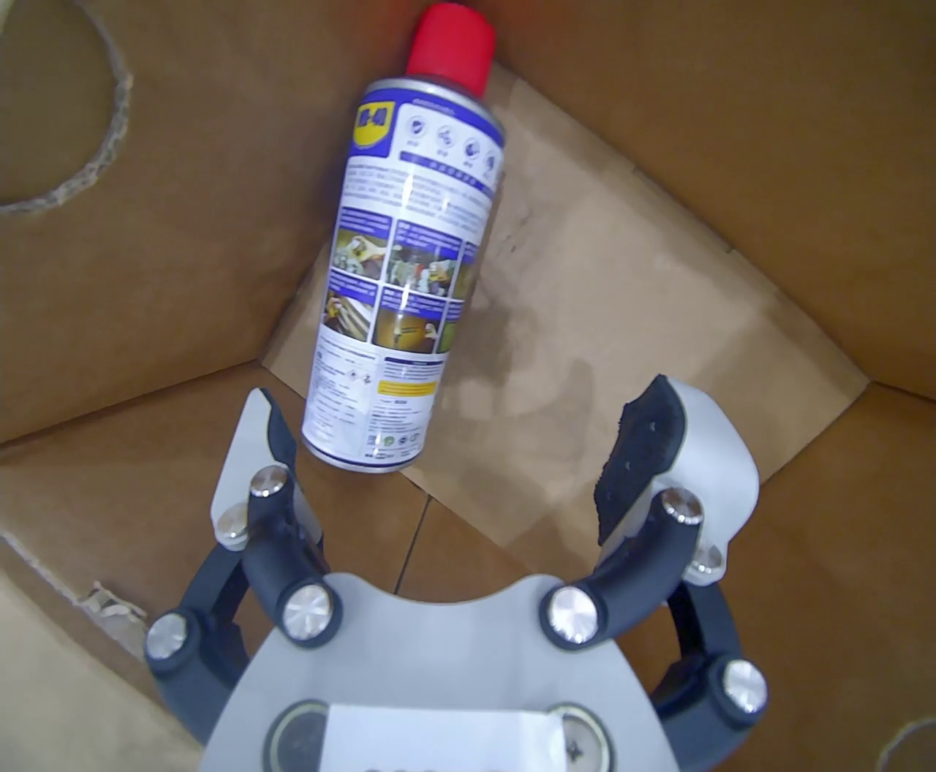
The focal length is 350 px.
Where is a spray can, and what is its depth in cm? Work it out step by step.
Location: (398, 293)
Endpoints: (336, 224), (479, 251)
Span in the image = √((479 - 336)² + (251 - 224)²) = 146 px
Real span ≈ 6.0 cm
Distance = focal length × real span / span in the image = 350 × 6.0 / 146 = 14.4 cm
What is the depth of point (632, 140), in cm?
14.7
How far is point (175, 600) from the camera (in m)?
0.105
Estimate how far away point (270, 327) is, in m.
0.212
